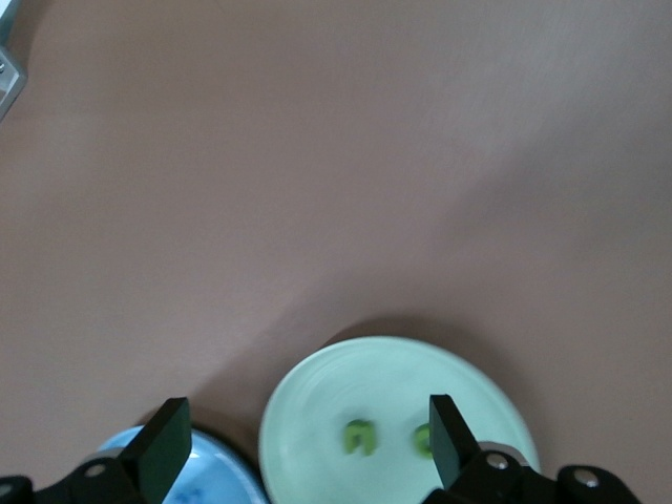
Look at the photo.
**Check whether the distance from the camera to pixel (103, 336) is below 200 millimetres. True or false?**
false

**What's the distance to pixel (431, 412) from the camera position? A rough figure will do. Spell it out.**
one hundred forty-four millimetres

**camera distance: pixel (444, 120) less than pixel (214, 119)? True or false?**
true

